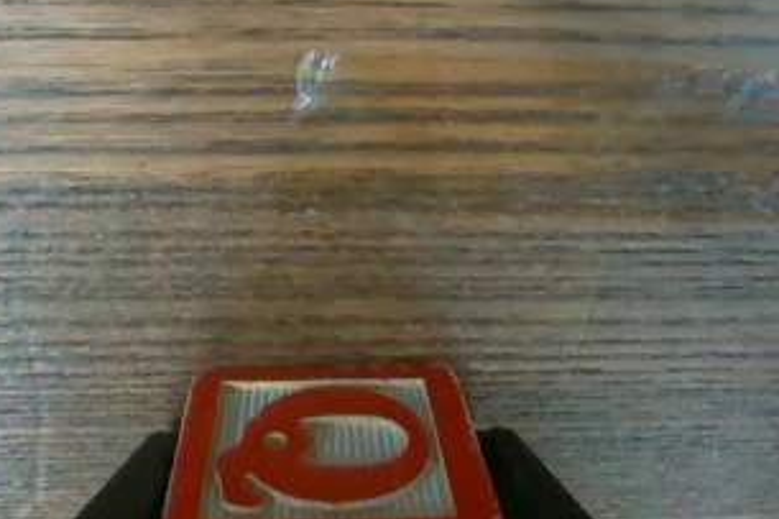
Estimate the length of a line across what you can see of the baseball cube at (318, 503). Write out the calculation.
Physical span ≈ 2.9 cm
Edges: (167, 503), (496, 503)
Apparent span = 496 - 167 = 329 px
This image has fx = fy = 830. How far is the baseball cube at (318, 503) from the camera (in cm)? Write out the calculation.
Distance from the camera = focal length · physical span / apparent span = 830 · 2.9 / 329 = 7.3 cm
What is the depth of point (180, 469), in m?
0.077
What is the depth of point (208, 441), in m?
0.081
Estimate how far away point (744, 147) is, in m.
0.092
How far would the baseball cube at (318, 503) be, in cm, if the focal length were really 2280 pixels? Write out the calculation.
Distance from the camera = focal length · physical span / apparent span = 2280 · 2.9 / 329 = 20.1 cm
